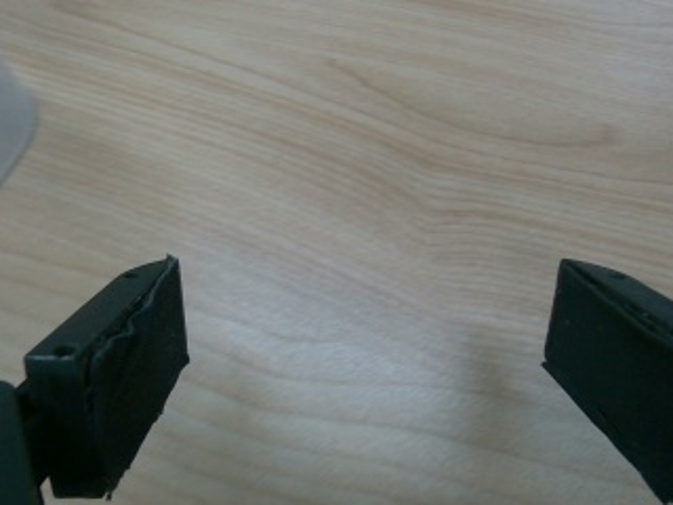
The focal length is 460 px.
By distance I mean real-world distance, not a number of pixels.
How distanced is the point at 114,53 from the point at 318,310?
126mm

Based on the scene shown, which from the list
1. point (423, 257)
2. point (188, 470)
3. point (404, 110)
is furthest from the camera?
point (404, 110)

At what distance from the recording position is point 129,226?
0.458 feet

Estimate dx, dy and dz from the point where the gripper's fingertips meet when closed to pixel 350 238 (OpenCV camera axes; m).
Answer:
(-0.003, -0.011, 0.025)

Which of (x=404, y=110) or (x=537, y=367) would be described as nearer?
(x=537, y=367)

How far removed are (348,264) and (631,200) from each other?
0.293ft

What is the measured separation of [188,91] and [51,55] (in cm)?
5.8

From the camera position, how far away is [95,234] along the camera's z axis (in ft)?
0.45

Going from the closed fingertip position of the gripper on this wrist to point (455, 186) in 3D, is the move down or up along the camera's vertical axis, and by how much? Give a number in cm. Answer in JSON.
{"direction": "up", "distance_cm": 2.7}

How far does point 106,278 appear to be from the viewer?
133 mm

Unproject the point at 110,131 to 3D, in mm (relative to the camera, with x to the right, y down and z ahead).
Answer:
(-77, -41, 154)

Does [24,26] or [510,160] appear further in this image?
[24,26]

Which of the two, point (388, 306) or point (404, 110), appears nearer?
point (388, 306)

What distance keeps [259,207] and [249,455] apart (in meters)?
0.07

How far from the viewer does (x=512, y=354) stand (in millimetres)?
123

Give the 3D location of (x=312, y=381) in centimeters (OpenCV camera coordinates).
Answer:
(-0.6, 3.4, 12.1)

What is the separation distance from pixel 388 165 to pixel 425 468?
0.09 meters

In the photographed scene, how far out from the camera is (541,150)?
0.15m

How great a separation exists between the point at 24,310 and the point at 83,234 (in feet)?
0.09

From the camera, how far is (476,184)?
144 mm

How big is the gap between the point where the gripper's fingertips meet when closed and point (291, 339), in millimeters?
29

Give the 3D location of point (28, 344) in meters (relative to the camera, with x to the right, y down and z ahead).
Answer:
(-0.086, 0.026, 0.125)

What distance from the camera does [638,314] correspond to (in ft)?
0.24

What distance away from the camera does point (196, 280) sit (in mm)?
132

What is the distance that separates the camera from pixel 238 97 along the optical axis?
0.16 m

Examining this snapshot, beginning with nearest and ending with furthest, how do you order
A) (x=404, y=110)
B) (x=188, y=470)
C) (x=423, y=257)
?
1. (x=188, y=470)
2. (x=423, y=257)
3. (x=404, y=110)

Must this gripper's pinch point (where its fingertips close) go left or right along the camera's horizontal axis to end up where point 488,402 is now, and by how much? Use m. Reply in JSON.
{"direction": "right", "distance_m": 0.033}
